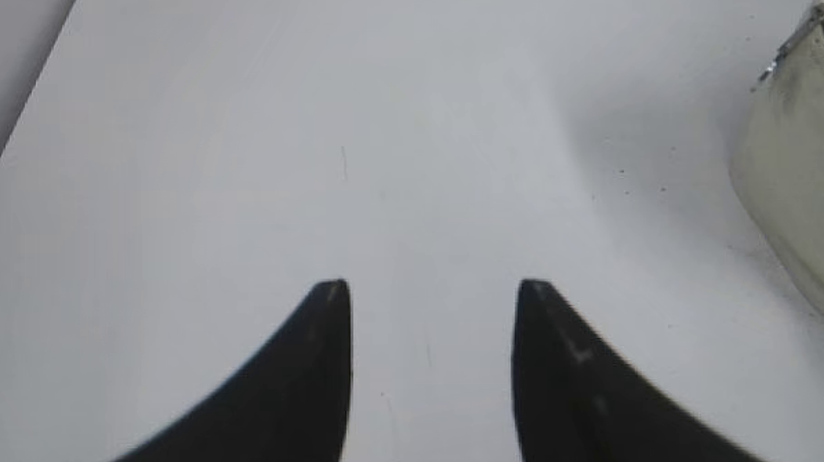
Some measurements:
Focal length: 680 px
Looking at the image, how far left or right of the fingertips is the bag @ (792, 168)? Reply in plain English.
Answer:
The side-to-side move that centers the gripper on the bag @ (792, 168) is 20.0 centimeters to the right.
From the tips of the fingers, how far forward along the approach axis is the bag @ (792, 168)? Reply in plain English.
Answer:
The axial distance from the jaws to the bag @ (792, 168) is 24.3 centimeters.
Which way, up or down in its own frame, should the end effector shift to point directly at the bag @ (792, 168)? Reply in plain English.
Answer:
To aim directly at the bag @ (792, 168), the end effector must shift, in its own frame, down.
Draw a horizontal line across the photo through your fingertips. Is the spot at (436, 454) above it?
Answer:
No.
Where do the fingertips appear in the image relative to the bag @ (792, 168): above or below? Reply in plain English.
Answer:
The fingertips appear below the bag @ (792, 168) in the image.
